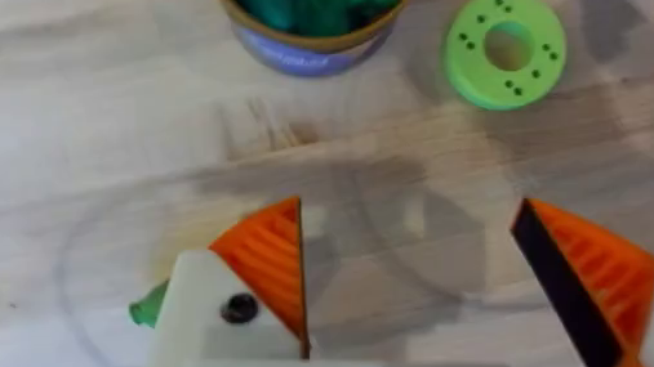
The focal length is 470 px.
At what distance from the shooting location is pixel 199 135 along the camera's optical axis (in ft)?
1.163

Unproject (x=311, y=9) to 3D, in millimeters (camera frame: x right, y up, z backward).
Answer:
(-10, 110, -302)

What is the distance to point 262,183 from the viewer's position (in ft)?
1.166

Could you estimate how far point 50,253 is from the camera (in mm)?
338

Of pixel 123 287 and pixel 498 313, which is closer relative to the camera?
pixel 123 287

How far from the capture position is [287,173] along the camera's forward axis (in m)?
0.358

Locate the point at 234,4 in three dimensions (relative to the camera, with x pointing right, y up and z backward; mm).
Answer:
(-52, 100, -263)

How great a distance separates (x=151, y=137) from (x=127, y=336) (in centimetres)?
15.1

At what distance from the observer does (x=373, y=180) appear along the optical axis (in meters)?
0.363

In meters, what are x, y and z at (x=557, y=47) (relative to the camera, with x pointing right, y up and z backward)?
(0.170, 0.101, -0.362)

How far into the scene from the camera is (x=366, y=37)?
0.930ft

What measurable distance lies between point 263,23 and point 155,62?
128 mm

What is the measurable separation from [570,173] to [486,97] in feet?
0.303

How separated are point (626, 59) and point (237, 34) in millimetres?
303

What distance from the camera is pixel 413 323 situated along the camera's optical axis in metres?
0.358

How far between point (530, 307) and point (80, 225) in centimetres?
34.7

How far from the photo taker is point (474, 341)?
362mm

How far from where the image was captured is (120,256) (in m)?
0.342

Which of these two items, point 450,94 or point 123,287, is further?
point 450,94

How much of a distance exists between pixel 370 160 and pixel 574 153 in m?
0.158
